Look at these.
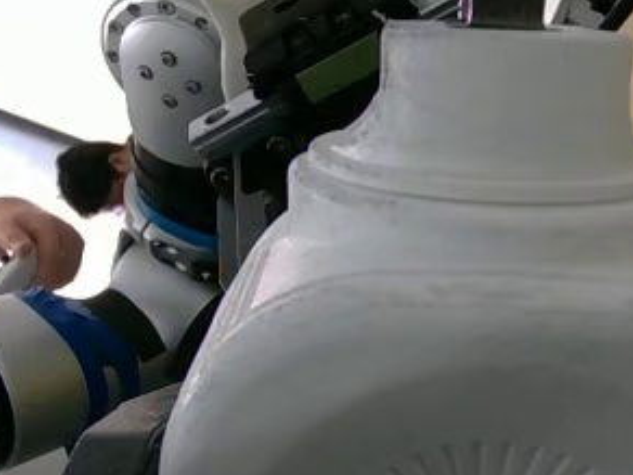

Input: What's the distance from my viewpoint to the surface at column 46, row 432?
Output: 31.0 centimetres.
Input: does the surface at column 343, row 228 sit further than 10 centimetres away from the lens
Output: No.
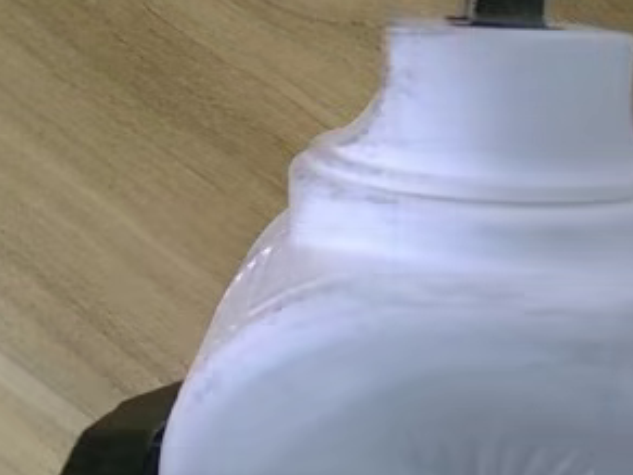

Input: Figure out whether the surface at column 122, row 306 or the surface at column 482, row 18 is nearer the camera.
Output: The surface at column 482, row 18.
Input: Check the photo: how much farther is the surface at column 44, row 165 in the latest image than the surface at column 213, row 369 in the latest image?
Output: 5.6 centimetres.
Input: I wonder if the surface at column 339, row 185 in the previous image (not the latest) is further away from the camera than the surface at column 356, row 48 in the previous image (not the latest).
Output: No.
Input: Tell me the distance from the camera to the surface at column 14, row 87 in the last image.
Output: 12.3 centimetres.
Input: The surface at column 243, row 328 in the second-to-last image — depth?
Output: 6.7 centimetres.
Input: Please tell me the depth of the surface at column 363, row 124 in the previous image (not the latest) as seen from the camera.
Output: 7.8 centimetres.
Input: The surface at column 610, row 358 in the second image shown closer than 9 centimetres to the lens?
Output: Yes.
